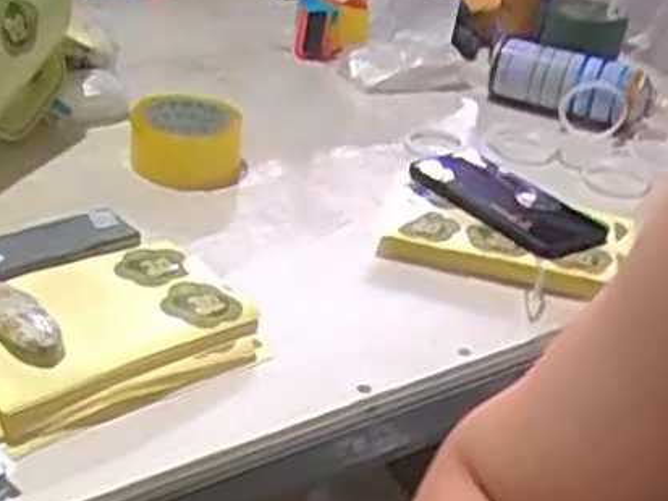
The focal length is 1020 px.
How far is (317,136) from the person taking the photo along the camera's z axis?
1.04 m

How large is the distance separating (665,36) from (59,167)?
3.055 ft

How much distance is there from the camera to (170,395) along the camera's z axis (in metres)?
0.64

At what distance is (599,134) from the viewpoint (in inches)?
42.14

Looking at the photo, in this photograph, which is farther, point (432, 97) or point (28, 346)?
point (432, 97)

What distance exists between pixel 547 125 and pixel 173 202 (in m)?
0.41

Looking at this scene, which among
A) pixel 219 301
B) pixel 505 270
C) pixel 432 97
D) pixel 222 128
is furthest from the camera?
pixel 432 97

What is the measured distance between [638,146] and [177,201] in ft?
1.60

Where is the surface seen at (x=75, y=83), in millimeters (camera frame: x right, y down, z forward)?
(-246, -159, 946)

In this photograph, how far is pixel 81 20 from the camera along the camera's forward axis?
106.1cm

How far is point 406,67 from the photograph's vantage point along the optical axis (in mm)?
1141

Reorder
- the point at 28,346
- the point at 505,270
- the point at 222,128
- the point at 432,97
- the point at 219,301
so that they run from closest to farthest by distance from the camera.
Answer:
the point at 28,346
the point at 219,301
the point at 505,270
the point at 222,128
the point at 432,97

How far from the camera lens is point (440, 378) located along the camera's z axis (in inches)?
28.08

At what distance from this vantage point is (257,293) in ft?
2.41

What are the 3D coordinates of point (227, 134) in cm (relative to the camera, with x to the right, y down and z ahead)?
(-10.2, -11.0, 96.3)

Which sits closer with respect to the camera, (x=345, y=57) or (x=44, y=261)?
(x=44, y=261)

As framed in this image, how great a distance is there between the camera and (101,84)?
980 millimetres

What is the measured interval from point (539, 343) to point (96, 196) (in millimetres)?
400

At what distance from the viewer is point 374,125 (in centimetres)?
108.6

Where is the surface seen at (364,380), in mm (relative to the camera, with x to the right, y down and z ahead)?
(20, 86, 682)

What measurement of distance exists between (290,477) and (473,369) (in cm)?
15.5

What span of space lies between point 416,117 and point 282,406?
544 millimetres

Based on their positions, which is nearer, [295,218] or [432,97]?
[295,218]
